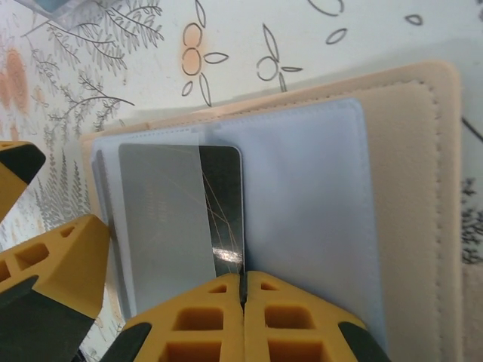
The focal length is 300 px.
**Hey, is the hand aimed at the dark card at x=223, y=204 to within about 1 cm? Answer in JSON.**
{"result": false}

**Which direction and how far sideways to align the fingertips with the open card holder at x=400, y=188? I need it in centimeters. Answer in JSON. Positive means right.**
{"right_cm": 3.5}

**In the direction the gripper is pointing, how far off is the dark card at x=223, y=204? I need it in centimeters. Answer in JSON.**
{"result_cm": 1.5}

